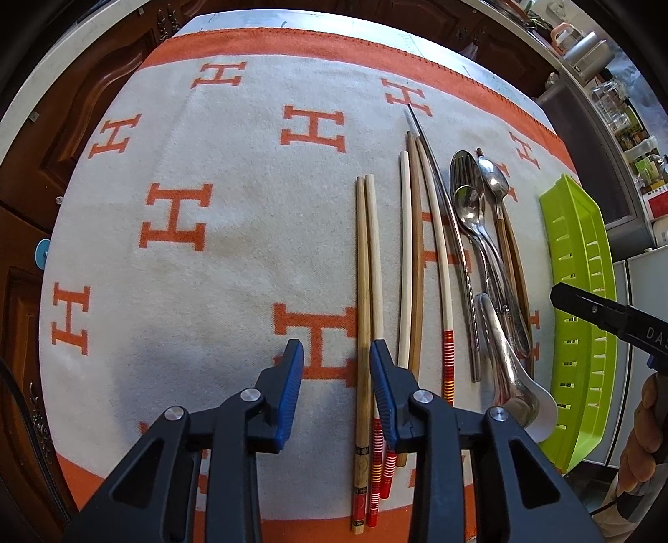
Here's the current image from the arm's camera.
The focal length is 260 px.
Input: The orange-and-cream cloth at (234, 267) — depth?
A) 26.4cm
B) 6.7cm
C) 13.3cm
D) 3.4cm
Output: C)
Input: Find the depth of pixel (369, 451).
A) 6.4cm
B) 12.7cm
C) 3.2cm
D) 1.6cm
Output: B)
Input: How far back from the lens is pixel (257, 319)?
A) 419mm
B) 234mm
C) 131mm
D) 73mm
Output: C)
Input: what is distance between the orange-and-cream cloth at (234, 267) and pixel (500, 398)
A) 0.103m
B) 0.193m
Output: B)
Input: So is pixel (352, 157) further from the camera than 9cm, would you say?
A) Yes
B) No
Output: A)
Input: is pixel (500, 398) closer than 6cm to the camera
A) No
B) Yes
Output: A)
